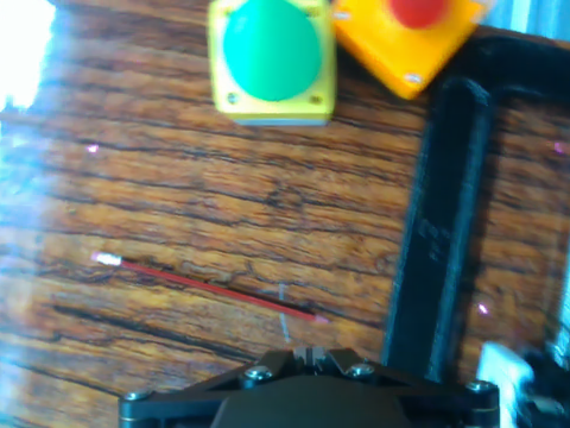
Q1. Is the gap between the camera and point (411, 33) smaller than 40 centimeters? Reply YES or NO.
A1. YES

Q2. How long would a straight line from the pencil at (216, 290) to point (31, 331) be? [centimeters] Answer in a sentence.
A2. The real-world distance between the pencil at (216, 290) and point (31, 331) is approximately 14.1 centimeters.

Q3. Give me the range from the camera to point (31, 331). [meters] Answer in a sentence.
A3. Measured from the camera, point (31, 331) is 0.415 meters away.

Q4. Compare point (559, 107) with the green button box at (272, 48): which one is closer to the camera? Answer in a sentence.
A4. Of point (559, 107) and the green button box at (272, 48), the shallower in depth is the green button box at (272, 48).

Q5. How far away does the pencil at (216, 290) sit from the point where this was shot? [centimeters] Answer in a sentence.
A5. The pencil at (216, 290) appears at a camera distance of 40.5 centimeters.

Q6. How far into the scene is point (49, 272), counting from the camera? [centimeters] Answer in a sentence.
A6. The distance between the lens and point (49, 272) is 41.4 centimeters.

